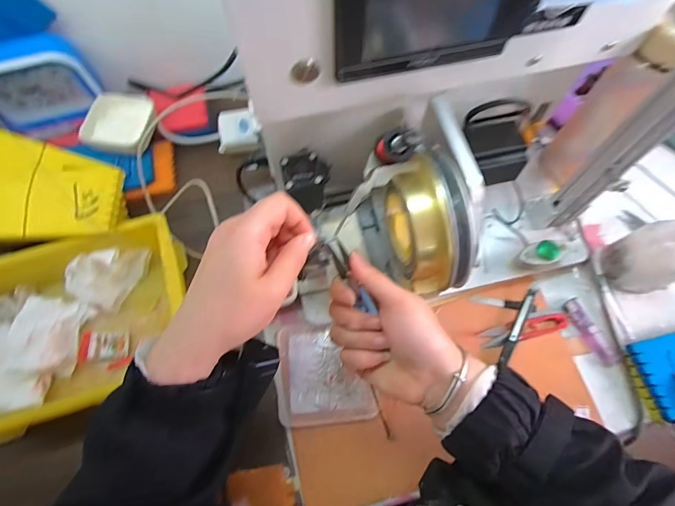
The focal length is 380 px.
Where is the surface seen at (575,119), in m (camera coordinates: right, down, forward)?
(0.280, -0.157, 0.446)

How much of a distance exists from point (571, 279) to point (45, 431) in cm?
61.5

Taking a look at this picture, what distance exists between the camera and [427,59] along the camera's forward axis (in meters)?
0.292

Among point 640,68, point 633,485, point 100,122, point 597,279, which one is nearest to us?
point 633,485

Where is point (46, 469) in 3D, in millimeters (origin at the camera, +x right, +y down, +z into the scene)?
(-299, 222, 389)

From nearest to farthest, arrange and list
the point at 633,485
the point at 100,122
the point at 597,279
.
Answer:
the point at 633,485 → the point at 597,279 → the point at 100,122

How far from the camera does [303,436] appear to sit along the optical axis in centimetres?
39.6

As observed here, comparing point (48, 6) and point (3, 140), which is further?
point (3, 140)

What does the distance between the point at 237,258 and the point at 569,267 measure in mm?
409

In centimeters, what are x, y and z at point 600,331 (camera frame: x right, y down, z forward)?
(29.9, 8.9, 42.9)

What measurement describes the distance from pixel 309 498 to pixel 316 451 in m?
0.042

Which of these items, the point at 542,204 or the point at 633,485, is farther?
the point at 542,204

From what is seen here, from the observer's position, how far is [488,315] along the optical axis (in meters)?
0.452

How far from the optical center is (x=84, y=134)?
50.4 centimetres

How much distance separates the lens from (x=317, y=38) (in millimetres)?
267

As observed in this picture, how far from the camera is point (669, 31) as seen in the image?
0.322 metres

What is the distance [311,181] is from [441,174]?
160 mm

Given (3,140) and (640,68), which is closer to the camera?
(640,68)

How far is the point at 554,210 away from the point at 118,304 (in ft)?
1.711

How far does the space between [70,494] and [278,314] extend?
0.776ft

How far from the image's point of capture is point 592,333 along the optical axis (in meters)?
0.430

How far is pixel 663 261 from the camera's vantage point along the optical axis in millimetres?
396

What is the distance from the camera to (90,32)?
49.9 cm
